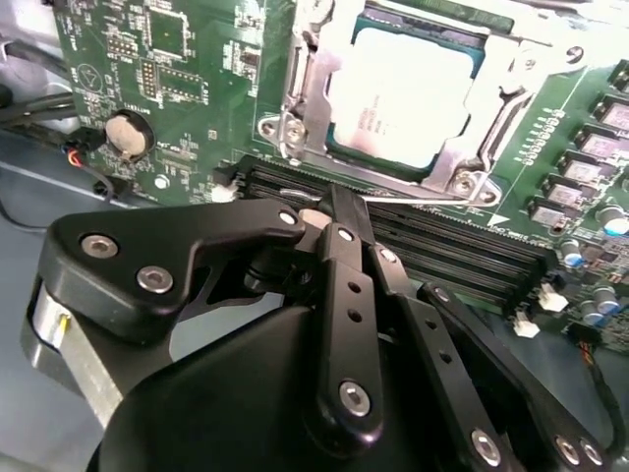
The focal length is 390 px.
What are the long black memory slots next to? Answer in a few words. The CPU socket
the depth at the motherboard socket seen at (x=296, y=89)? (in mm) 145 mm
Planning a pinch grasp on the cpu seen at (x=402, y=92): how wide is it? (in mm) 48 mm
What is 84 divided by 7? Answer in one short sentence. 84 divided by 7 is 12.
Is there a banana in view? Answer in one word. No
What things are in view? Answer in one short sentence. A green motherboard with a CPU, black memory slots, a coin cell battery, some cables and a black robot gripper are in view.
